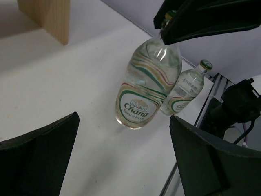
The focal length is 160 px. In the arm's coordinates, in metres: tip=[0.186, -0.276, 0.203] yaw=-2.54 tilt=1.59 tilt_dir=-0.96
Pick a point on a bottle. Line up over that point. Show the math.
Bottle: at (144, 90)
Going straight down, the gripper lands at: (90, 173)
Error right in the picture ≈ 0.026 m
Error up in the picture ≈ 0.047 m
Picture right, in the arm's axes = (cos(yaw), sin(yaw)) = (cos(-2.54), sin(-2.54)) = (-0.824, -0.566)
Picture up, in the arm's axes = (-sin(yaw), cos(yaw)) = (0.566, -0.824)
Move = error right * picture right + error up * picture up = 0.026 * (-0.824, -0.566) + 0.047 * (0.566, -0.824) = (0.005, -0.053) m
Target = tip + move = (0.186, -0.276) + (0.005, -0.053) = (0.191, -0.329) m
Distance to move = sqrt(0.005^2 + (-0.053)^2) = 0.053 m
Already lined up (within 0.02 m)? 0.053 >= 0.02, so no
